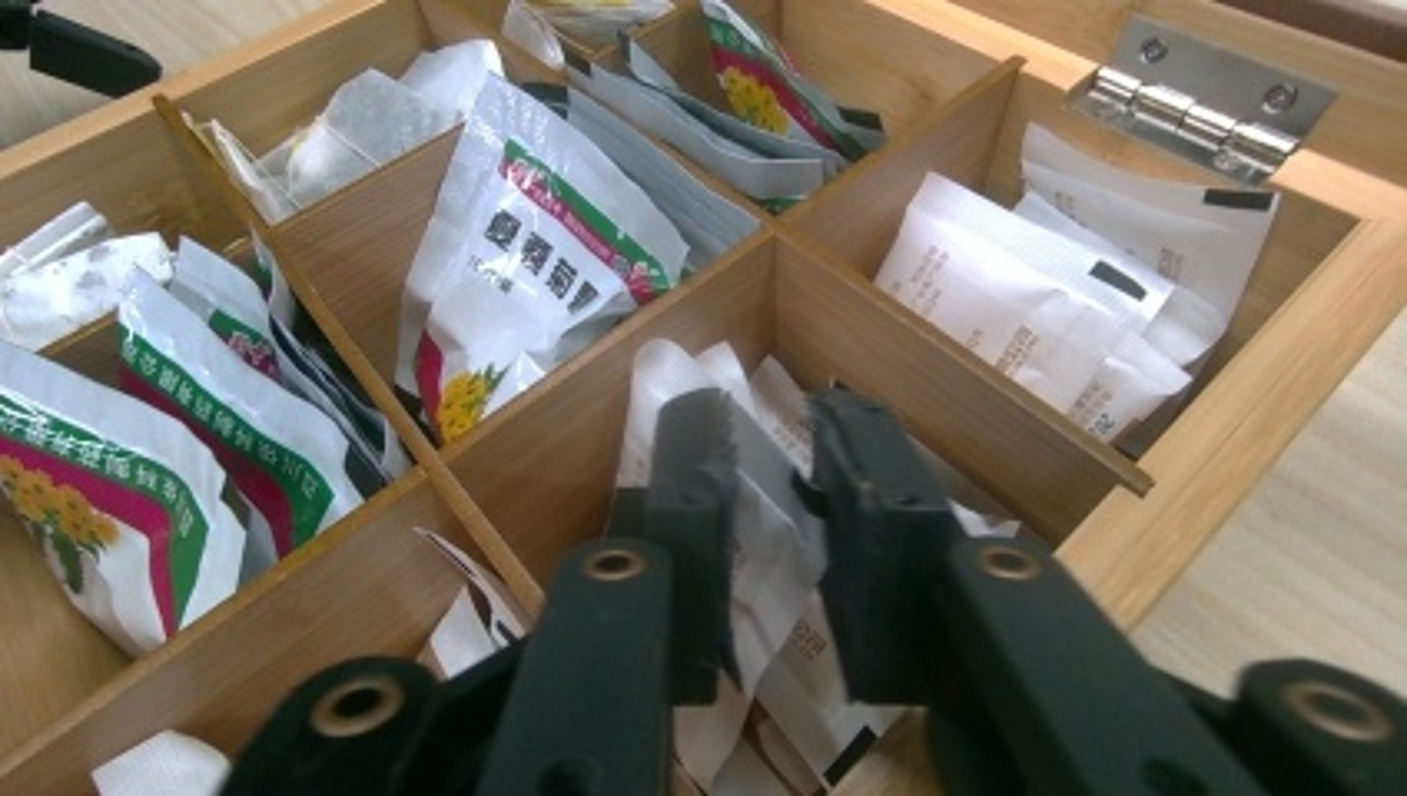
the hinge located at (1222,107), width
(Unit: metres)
I'd put it at 0.020 meters.
